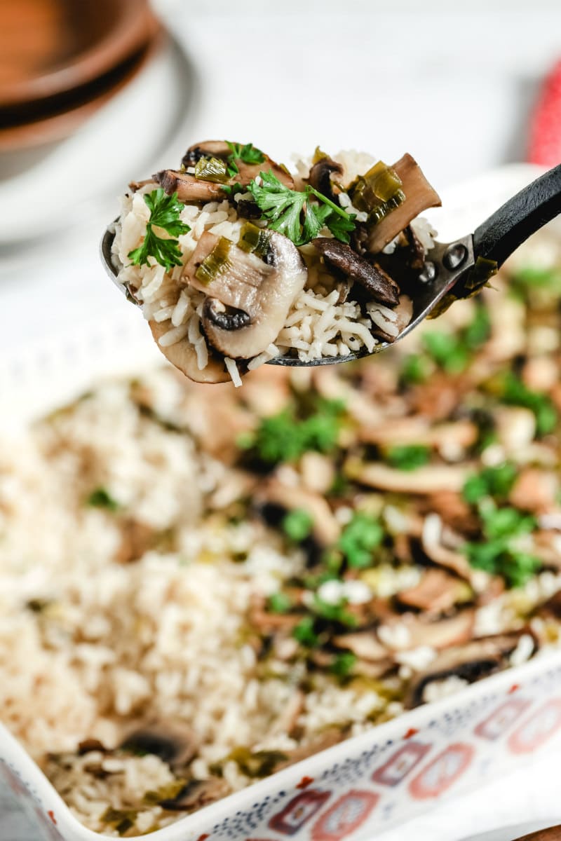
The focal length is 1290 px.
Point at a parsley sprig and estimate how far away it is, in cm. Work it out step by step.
Pixel: (299, 210)
Edges: (247, 188), (350, 232)
Size in pixels = √((350 − 247)² + (232 − 188)²) = 112 px
True size ≈ 3.0 cm
Depth = focal length × true size / size in pixels = 1290 × 3.0 / 112 = 34.6 cm
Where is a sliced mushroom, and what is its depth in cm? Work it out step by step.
Pixel: (467, 663)
Edges: (409, 689), (532, 636)
Size in pixels = √((532 − 409)² + (689 − 636)²) = 134 px
True size ≈ 4.4 cm
Depth = focal length × true size / size in pixels = 1290 × 4.4 / 134 = 42.4 cm
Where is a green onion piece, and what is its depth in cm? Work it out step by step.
Pixel: (378, 190)
Edges: (366, 211), (391, 168)
Size in pixels = √((391 − 366)² + (211 − 168)²) = 50 px
True size ≈ 1.3 cm
Depth = focal length × true size / size in pixels = 1290 × 1.3 / 50 = 33.5 cm
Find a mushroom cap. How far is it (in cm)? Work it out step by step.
Pixel: (253, 296)
Edges: (221, 352), (285, 237)
Size in pixels = √((285 − 221)² + (352 − 237)²) = 132 px
True size ≈ 3.4 cm
Depth = focal length × true size / size in pixels = 1290 × 3.4 / 132 = 33.2 cm
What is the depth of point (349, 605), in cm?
46.1
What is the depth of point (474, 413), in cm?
52.1
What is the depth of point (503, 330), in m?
0.546
